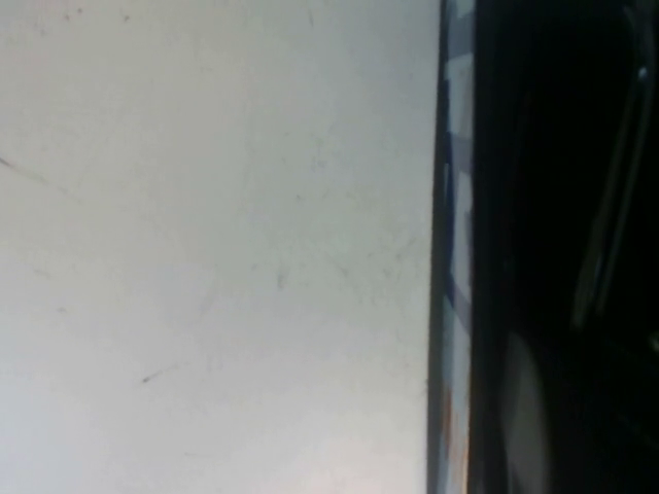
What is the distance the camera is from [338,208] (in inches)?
6.17

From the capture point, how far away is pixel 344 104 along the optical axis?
0.15 meters

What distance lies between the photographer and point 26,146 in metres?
0.15

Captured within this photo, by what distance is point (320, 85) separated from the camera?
0.498 feet

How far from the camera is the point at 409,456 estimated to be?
16.8cm

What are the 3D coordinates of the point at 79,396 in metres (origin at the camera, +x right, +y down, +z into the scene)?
(-0.065, 0.035, 0.165)

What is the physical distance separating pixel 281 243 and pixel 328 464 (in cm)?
6.2

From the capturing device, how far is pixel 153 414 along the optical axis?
0.545 feet

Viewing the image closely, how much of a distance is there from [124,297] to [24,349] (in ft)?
0.10

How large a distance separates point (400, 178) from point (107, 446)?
0.10m

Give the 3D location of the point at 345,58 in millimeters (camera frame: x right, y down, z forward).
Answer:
(5, -50, 151)

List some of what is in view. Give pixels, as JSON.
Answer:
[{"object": "pale lens", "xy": [524, 413]}, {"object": "thin dark temple", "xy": [598, 239]}]

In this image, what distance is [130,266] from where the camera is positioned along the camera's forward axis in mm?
159

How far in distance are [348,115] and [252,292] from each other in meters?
0.05

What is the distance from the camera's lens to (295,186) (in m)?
0.16
